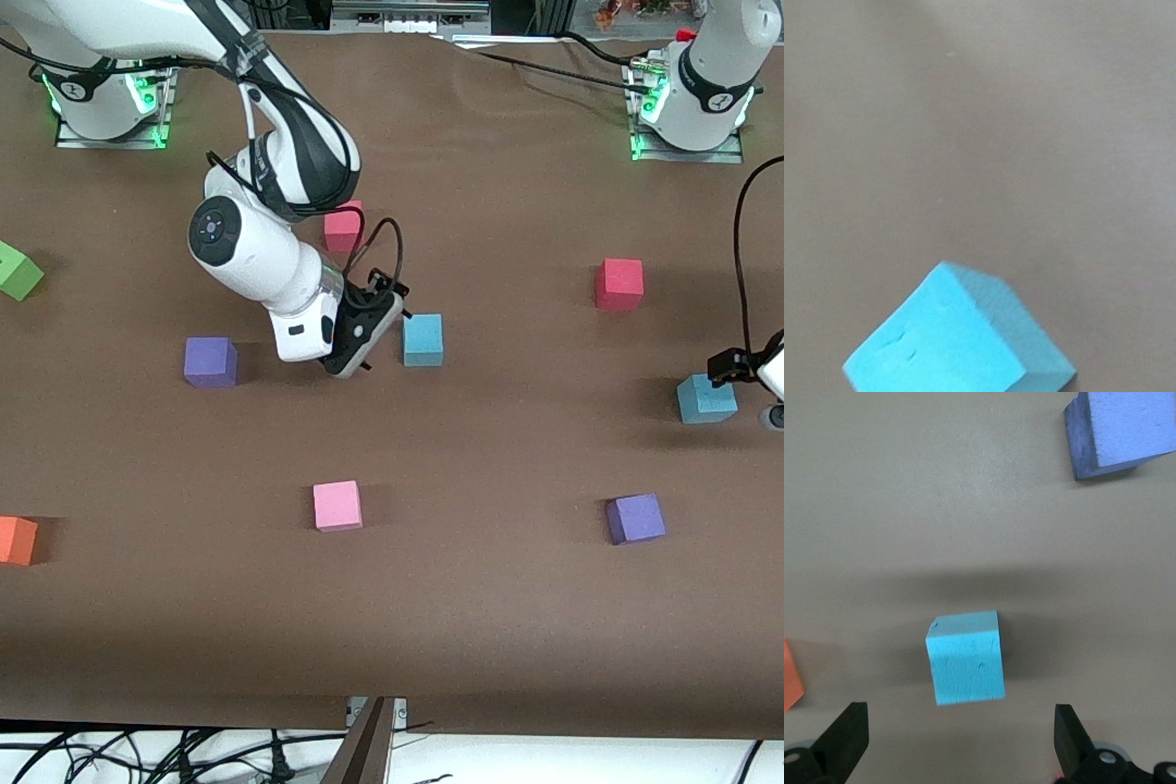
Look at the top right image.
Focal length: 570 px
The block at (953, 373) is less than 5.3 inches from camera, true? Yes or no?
No.
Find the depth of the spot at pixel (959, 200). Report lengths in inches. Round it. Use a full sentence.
The spot at pixel (959, 200) is at a depth of 12 inches.
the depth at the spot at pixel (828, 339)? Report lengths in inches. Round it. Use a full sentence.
From where the picture was taken, the spot at pixel (828, 339) is about 13 inches away.
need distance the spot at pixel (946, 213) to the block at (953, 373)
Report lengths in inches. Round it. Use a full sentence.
The 3D distance between the spot at pixel (946, 213) and the block at (953, 373) comes to 4 inches.
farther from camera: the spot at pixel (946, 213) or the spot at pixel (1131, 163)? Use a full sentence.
Looking at the spot at pixel (946, 213) and the spot at pixel (1131, 163), the one further back is the spot at pixel (946, 213).
